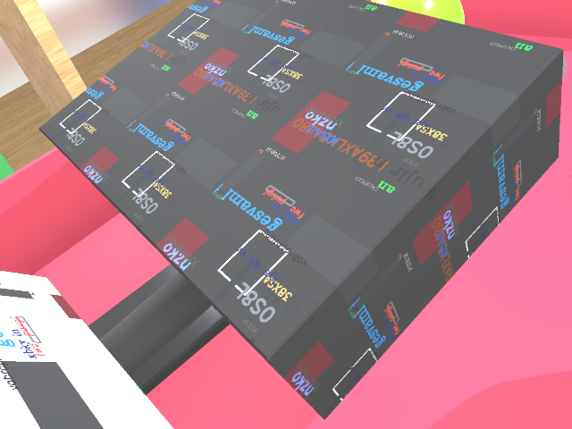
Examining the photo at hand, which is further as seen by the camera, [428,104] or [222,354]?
[222,354]

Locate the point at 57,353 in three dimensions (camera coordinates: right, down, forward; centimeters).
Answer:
(-7.2, 4.4, 16.7)

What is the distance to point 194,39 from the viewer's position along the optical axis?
300 millimetres

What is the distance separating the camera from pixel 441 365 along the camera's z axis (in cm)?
24.6

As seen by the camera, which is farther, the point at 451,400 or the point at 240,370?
the point at 240,370

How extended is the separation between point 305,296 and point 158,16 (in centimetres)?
489.3

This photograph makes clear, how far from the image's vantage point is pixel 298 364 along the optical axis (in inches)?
7.00

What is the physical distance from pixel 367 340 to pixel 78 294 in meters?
0.240

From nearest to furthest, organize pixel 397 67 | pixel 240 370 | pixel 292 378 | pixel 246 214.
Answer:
pixel 292 378, pixel 246 214, pixel 397 67, pixel 240 370

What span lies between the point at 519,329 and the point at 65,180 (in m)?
0.320

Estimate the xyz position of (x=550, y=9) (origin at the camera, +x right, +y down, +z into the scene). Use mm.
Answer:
(214, -166, 432)

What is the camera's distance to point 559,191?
0.308 m

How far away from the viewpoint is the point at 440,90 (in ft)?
0.681

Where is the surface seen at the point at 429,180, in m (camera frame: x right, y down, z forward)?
(0.049, -0.012, 0.183)

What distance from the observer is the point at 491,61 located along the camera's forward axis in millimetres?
207

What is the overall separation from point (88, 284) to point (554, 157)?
30.1cm

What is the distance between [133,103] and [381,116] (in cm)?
14.0

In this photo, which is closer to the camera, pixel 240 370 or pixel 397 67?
pixel 397 67

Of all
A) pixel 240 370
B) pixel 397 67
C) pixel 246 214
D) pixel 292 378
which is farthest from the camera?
pixel 240 370

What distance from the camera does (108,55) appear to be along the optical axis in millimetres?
4151

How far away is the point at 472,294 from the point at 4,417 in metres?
0.217

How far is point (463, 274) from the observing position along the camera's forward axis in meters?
0.282

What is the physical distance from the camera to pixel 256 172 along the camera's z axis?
8.52 inches
